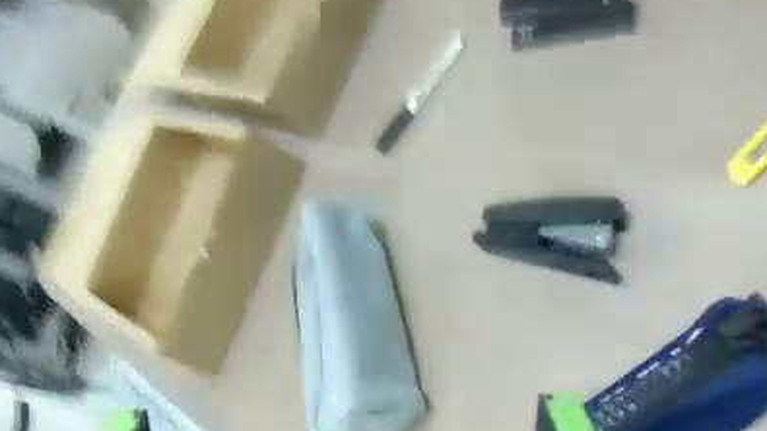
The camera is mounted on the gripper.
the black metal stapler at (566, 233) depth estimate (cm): 50.4
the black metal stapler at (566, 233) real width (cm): 5.2
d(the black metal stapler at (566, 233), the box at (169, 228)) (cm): 50.8
